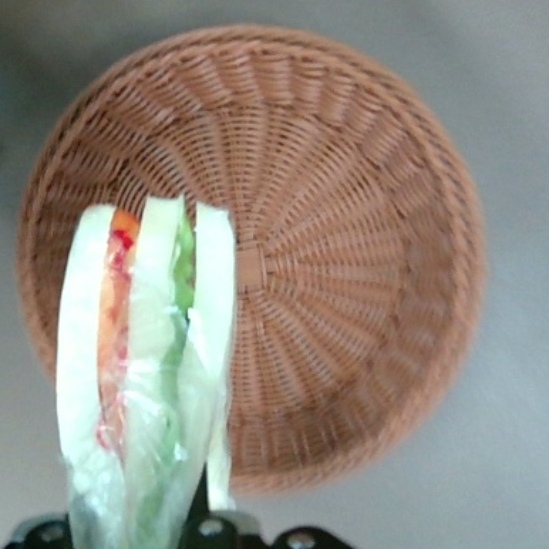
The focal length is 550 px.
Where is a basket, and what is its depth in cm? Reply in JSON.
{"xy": [279, 125], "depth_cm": 35.8}
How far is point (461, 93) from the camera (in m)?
0.35
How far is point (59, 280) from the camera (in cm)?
38.2
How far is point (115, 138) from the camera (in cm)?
36.2
